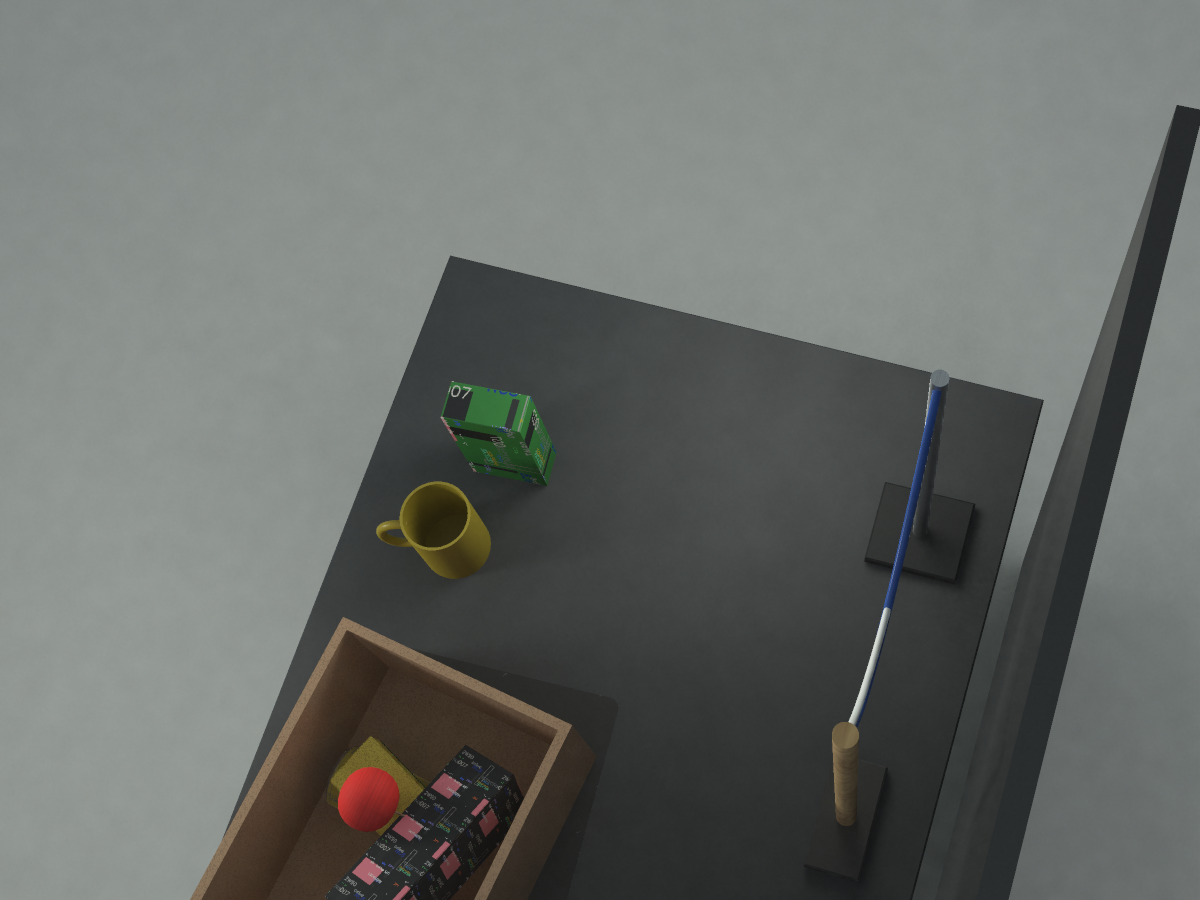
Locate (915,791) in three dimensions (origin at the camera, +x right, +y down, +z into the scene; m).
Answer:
(0.322, 0.348, 1.712)

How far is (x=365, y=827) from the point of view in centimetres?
161.5

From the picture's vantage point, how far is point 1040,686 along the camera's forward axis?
3.746 feet

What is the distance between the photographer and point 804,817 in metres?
1.718

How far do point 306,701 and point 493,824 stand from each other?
220mm

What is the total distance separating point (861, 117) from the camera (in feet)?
8.868

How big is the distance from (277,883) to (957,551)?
79.8 cm

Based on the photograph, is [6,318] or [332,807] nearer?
[332,807]

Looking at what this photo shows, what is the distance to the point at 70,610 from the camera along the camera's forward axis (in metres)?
2.594

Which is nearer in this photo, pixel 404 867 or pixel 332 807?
pixel 404 867

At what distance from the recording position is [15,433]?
2.716 metres

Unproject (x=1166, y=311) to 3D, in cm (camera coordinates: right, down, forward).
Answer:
(85.0, -20.8, 251.7)

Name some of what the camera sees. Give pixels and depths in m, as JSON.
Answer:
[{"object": "mug", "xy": [439, 526], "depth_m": 1.880}]

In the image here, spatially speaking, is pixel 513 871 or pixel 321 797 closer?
pixel 513 871

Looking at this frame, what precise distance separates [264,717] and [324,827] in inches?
29.15

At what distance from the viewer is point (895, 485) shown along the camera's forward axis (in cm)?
181.2

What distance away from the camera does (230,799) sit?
2.454m

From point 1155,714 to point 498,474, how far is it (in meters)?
1.035
